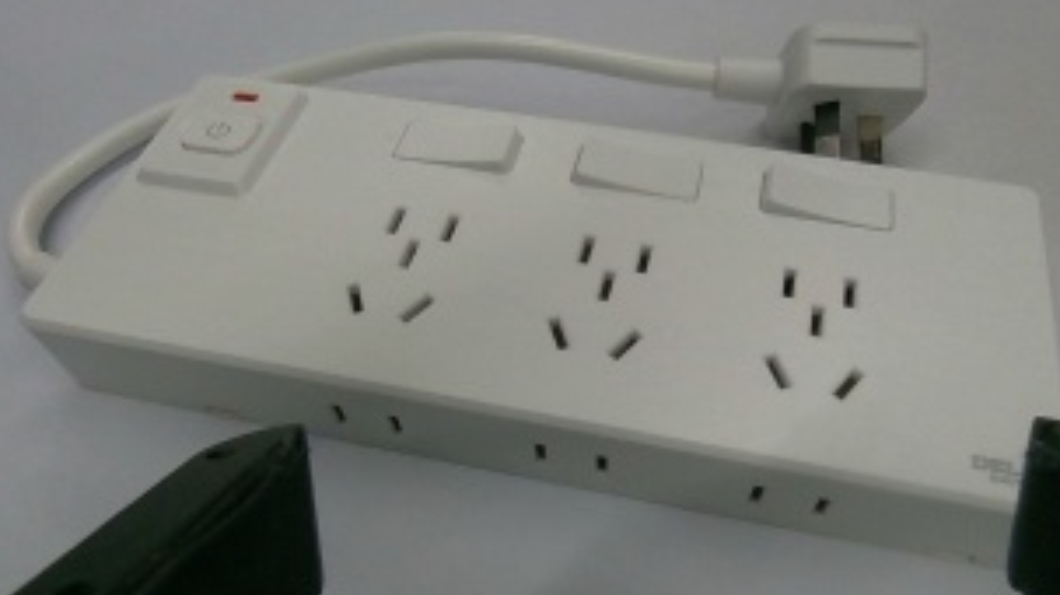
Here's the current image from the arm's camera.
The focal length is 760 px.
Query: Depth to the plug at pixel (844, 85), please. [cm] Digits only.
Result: 19
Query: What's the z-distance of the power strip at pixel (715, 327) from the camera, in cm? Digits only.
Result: 16
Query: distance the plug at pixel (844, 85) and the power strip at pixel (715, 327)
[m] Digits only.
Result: 0.08
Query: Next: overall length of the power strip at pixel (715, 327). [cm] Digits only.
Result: 21
